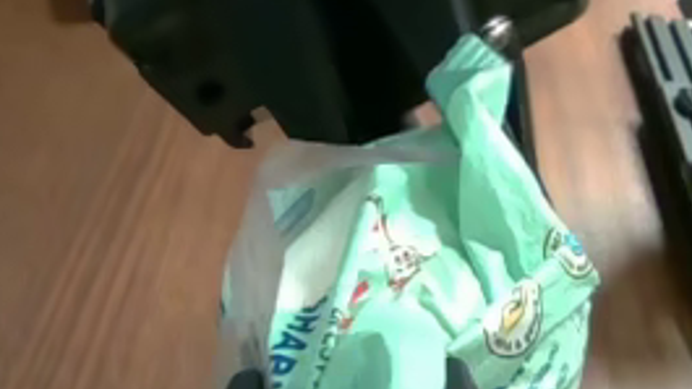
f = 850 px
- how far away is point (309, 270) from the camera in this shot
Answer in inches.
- Maybe 3.9 inches.
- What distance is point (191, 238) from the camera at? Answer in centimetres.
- About 46.0 centimetres from the camera.
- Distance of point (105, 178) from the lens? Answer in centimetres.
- Depth: 48.0 centimetres.
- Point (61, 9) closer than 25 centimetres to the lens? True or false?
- false
